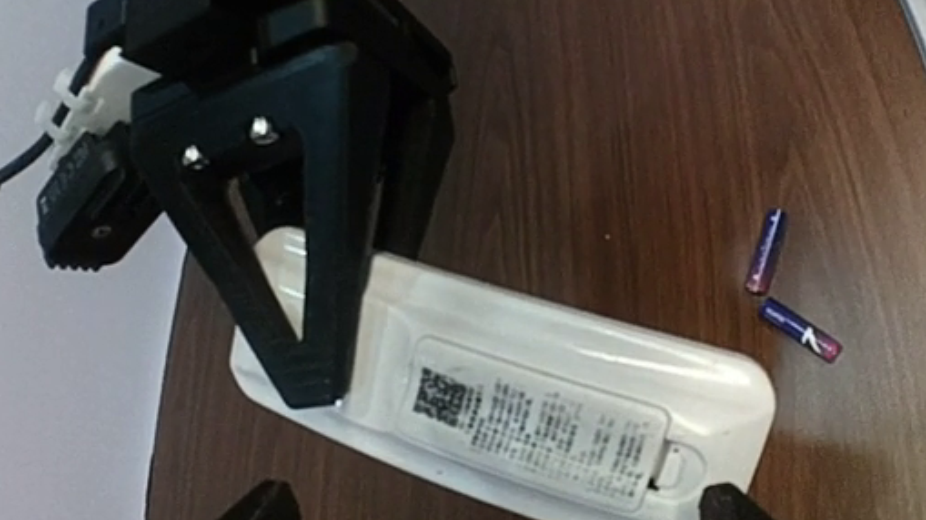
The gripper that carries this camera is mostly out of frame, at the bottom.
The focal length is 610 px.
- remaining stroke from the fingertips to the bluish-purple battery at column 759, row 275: 7.0 inches.
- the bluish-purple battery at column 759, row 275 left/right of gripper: Right.
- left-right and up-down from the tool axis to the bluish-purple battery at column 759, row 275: Right by 5.0 inches, down by 2.4 inches.
